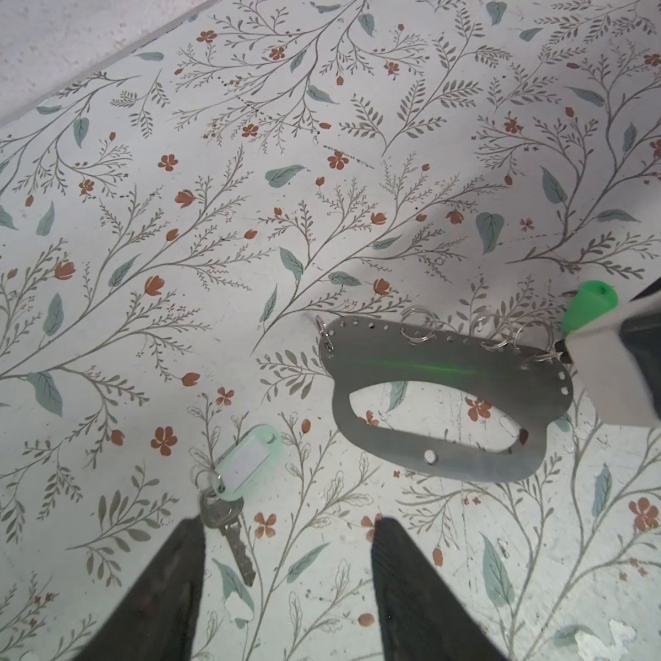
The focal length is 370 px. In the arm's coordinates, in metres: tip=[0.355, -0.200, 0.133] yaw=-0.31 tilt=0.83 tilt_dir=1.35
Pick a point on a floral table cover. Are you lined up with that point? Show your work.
Floral table cover: pixel (20, 354)
Where the gripper would land if lowered straight down: (305, 505)
Offset right in the image ≈ -0.201 m
Offset up in the image ≈ 0.092 m
Image right, in the arm's axes = (cos(yaw), sin(yaw)) = (cos(-0.31), sin(-0.31)) = (0.952, -0.305)
Image up, in the arm's axes = (-sin(yaw), cos(yaw)) = (0.305, 0.952)
Move = offset right * image right + offset up * image up = -0.201 * (0.952, -0.305) + 0.092 * (0.305, 0.952) = (-0.163, 0.149) m
Goal = tip + move = (0.355, -0.200) + (-0.163, 0.149) = (0.192, -0.051) m
Length of the move = sqrt((-0.163)^2 + 0.149^2) = 0.221 m
Lined up (within 0.02 m)? 0.221 >= 0.02, so no
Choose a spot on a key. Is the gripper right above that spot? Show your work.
Key: pixel (232, 537)
Where the gripper would land if lowered straight down: (305, 505)
Offset right in the image ≈ -0.042 m
Offset up in the image ≈ -0.016 m
Image right, in the arm's axes = (cos(yaw), sin(yaw)) = (cos(-0.31), sin(-0.31)) = (0.952, -0.305)
Image up, in the arm's axes = (-sin(yaw), cos(yaw)) = (0.305, 0.952)
Move = offset right * image right + offset up * image up = -0.042 * (0.952, -0.305) + (-0.016) * (0.305, 0.952) = (-0.045, -0.002) m
Goal = tip + move = (0.355, -0.200) + (-0.045, -0.002) = (0.310, -0.202) m
Length of the move = sqrt((-0.045)^2 + (-0.002)^2) = 0.045 m
Lined up (within 0.02 m)? 0.045 >= 0.02, so no
